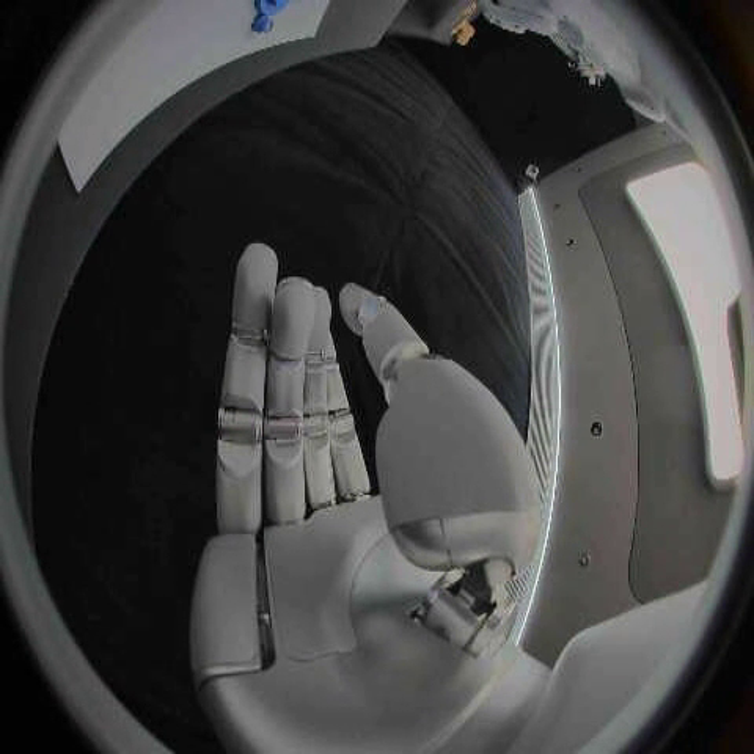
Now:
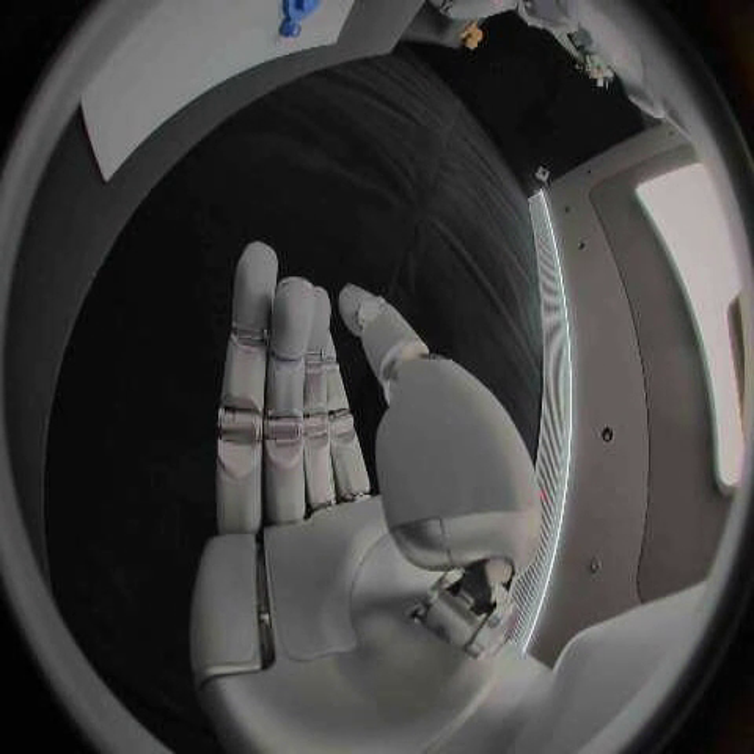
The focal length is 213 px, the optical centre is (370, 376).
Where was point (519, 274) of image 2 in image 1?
[508, 271]
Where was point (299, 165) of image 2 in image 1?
[283, 163]
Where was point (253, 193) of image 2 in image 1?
[236, 192]
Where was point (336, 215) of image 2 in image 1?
[321, 214]
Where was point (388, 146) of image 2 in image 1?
[376, 143]
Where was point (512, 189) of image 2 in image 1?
[502, 186]
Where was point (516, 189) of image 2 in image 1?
[505, 186]
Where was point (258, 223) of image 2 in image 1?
[241, 223]
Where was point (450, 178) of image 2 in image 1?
[438, 175]
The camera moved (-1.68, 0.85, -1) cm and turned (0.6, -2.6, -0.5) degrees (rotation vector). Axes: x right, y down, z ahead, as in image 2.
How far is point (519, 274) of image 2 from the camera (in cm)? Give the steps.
Same point in image 1: (508, 271)
Lens distortion: too large to triangulate
Depth ≈ 139.9 cm
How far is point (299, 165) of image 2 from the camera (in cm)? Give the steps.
Same point in image 1: (283, 163)
Lens distortion: too large to triangulate
Depth ≈ 60.7 cm
